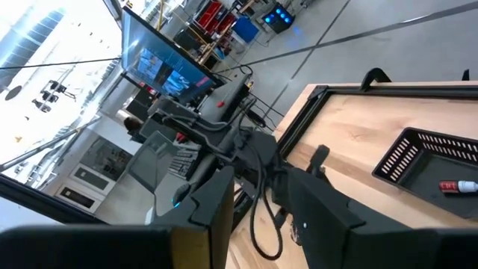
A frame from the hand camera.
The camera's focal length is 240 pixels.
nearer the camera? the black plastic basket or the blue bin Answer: black plastic basket
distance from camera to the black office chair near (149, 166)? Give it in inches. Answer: 73.3
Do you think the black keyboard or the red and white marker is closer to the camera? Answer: red and white marker
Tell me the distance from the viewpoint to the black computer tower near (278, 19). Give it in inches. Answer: 182.0
